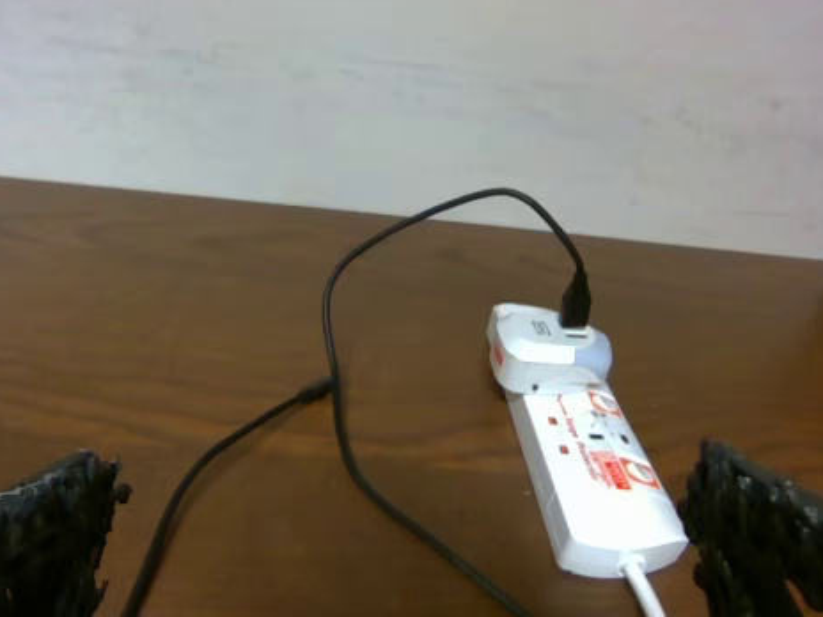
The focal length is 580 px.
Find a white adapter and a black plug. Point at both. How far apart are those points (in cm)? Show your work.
White adapter: at (614, 527), depth ≈ 27.1 cm
Black plug: at (575, 298), depth ≈ 35.5 cm
Offset in the image plane ≈ 10.8 cm
Depth offset = 35.5 - 27.1 = 8.4 cm
Distance = sqrt(offset in the image plane^2 + depth offset^2) = sqrt(10.8^2 + 8.4^2) = 13.7 cm
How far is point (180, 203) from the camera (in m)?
0.599
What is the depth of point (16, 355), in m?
0.371
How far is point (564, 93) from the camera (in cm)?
56.8
